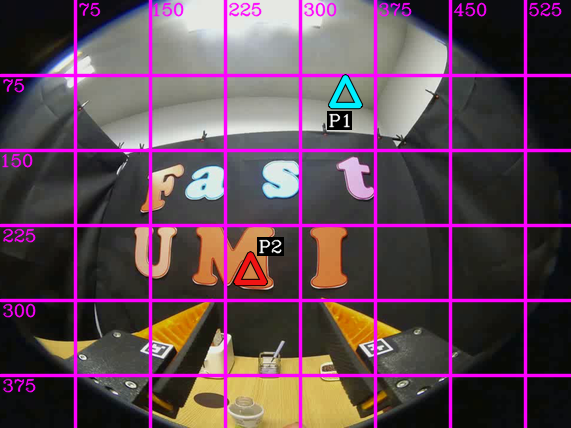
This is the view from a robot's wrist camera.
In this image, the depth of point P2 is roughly 689 millimeters.
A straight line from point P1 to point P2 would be 2215 millimeters long.
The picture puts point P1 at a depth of 1673 millimeters.
